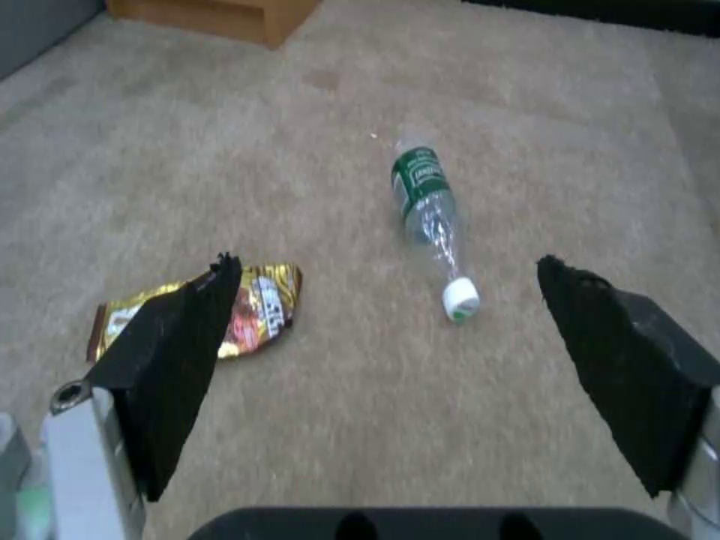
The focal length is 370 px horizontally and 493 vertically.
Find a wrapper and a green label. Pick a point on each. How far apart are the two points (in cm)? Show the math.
Wrapper: pixel (268, 291), depth ≈ 35.0 cm
Green label: pixel (418, 177), depth ≈ 37.6 cm
Gap across the image ≈ 17.1 cm
Depth gap = 37.6 - 35.0 = 2.6 cm
Distance = √(gap across the image² + depth gap²) = √(17.1² + 2.6²) = 17.3 cm
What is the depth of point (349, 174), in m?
0.49
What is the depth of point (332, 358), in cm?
33.5
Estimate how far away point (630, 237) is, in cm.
42.0
